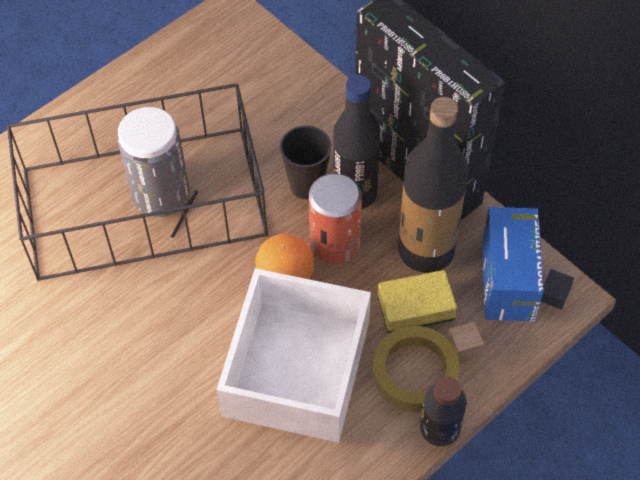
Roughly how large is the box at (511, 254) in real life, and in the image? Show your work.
Real span: about 14.3 cm
Opposite edges: (510, 208), (514, 320)
Span in pixels = sqrt((514 - 510)^2 + (320 - 208)^2) = 112 px
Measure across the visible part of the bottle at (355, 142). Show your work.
Real span: about 5.8 cm
Opposite edges: (333, 142), (379, 142)
Span in pixels = 379 - 333 = 46 px
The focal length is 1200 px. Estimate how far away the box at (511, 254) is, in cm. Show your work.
Distance from the camera = focal length * real span / span in pixels = 1200 * 14.3 / 112 = 153.2 cm
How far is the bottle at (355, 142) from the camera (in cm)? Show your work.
Distance from the camera = focal length * real span / span in pixels = 1200 * 5.8 / 46 = 151.3 cm
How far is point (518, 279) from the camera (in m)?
1.48
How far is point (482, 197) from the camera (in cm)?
161.6
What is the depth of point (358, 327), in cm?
144.6
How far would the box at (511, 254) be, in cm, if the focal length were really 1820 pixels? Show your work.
Distance from the camera = focal length * real span / span in pixels = 1820 * 14.3 / 112 = 232.4 cm
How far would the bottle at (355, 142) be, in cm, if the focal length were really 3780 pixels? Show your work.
Distance from the camera = focal length * real span / span in pixels = 3780 * 5.8 / 46 = 476.6 cm
